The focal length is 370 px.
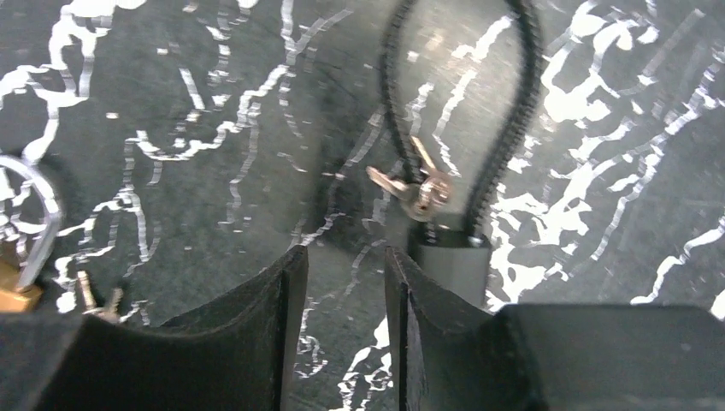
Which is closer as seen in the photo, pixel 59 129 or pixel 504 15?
pixel 504 15

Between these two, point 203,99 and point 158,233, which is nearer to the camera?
point 203,99

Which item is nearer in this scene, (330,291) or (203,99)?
(203,99)

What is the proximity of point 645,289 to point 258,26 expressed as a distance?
0.216m

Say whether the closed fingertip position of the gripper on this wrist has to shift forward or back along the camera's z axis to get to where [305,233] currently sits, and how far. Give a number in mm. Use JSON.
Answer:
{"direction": "forward", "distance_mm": 32}

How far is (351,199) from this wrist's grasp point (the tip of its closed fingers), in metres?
0.032

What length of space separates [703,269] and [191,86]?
25.0 cm

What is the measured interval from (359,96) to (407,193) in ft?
0.152

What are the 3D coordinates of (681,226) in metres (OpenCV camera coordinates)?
(0.145, 0.008, 0.167)

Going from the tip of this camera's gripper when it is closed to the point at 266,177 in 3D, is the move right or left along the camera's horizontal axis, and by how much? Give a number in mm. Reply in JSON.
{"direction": "left", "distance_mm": 37}

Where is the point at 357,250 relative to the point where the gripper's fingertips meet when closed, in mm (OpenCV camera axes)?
(5, 3, 34)

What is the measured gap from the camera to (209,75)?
0.156m

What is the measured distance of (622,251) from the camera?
0.174m

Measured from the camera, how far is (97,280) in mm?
201

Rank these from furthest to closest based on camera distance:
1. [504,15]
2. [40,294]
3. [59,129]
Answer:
[40,294] > [59,129] > [504,15]

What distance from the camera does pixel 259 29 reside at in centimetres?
14.8

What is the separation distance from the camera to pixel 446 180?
0.166 m

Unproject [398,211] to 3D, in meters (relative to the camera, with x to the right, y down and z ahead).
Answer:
(0.017, 0.001, 0.174)

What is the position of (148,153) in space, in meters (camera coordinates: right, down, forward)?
(-0.100, -0.026, 0.171)

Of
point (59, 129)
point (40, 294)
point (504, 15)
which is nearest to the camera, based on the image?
point (504, 15)

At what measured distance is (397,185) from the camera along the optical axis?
0.165 m

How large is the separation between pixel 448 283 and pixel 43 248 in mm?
205

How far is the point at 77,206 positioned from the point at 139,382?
7.33 inches

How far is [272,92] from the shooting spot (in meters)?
0.157

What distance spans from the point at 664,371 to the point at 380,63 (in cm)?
14.1

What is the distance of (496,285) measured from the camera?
0.608 feet

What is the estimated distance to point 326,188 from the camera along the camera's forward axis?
6.77 inches
